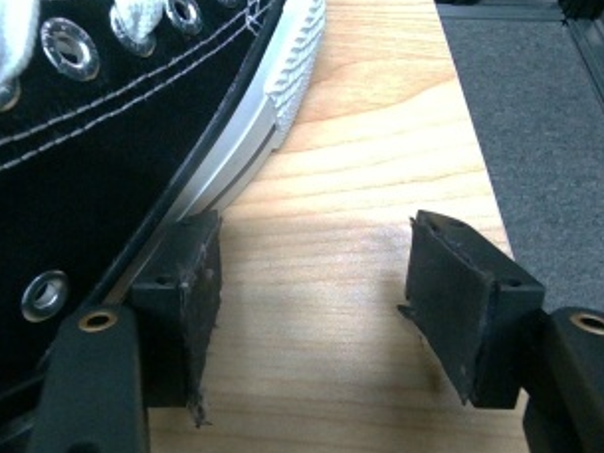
**Question:** Estimate the distance between the camera and the point at (286, 319).
(A) 10.5 cm
(B) 5.9 cm
**Answer:** (A)

**Question:** The point at (250, 38) and the point at (515, 341): which one is nearer to the camera?
(A) the point at (515, 341)
(B) the point at (250, 38)
**Answer:** (A)

**Question:** The point at (410, 362) vs the point at (440, 236), which is nearer the lens?
(A) the point at (440, 236)
(B) the point at (410, 362)
**Answer:** (A)

**Question:** How far does the camera sit from the point at (262, 133)?
(A) 5.5 cm
(B) 11.2 cm
**Answer:** (B)

**Question:** Estimate the camera's range to the point at (143, 181).
(A) 16.5 cm
(B) 11.4 cm
(C) 7.9 cm
(D) 23.9 cm
**Answer:** (C)

**Question:** Estimate the real-world distance between the point at (410, 362) and the point at (143, 181).
(A) 3.3 cm
(B) 7.2 cm
**Answer:** (B)

**Question:** Roughly how far is the point at (250, 38) from the point at (286, 319) in the actual scene?
(A) 6.9 cm
(B) 12.2 cm
**Answer:** (A)

